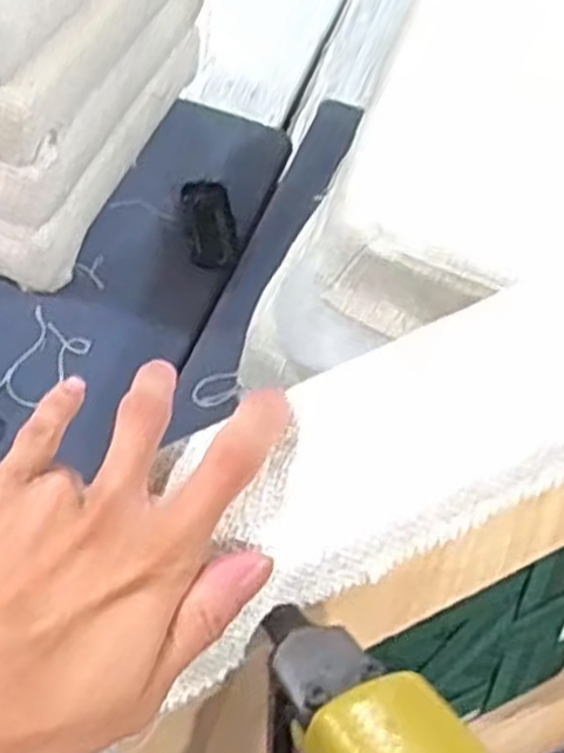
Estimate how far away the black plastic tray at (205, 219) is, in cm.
96.6
